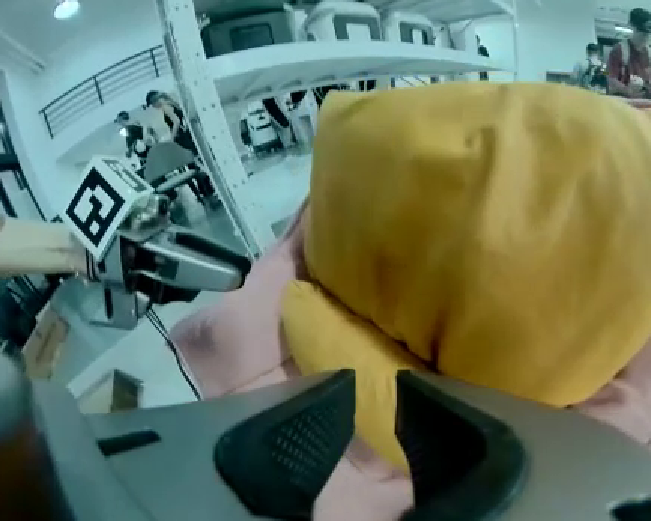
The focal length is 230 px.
Question: How far is point [468, 258] from where the picture was taken?
A) 15 millimeters
B) 32 millimeters
C) 70 millimeters
D) 152 millimeters
Answer: D

Question: How far is point [567, 326] from where the picture was taken?
A) 162 millimeters
B) 60 millimeters
C) 98 millimeters
Answer: C

Question: I'd like to know the distance between point [537, 306] and point [439, 304].
A) 87 millimeters
B) 153 millimeters
Answer: A

Question: Let me know the depth of point [301, 259].
A) 903 millimeters
B) 3607 millimeters
C) 452 millimeters
D) 1805 millimeters
Answer: C

